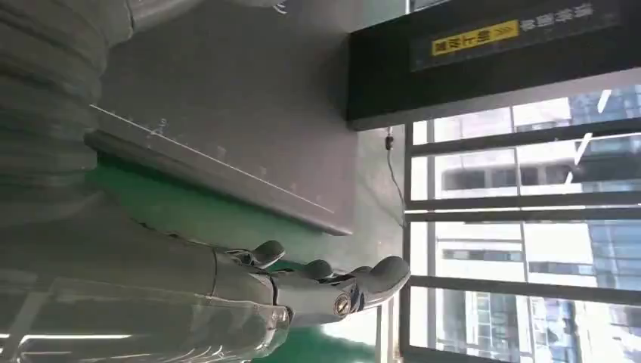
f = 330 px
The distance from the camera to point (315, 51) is 38.1 centimetres.
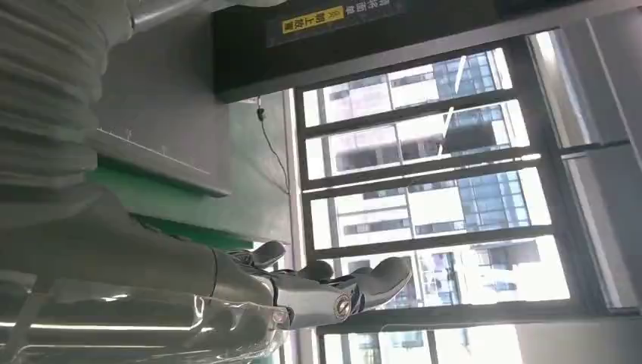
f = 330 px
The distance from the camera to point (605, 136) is 233.6 centimetres.
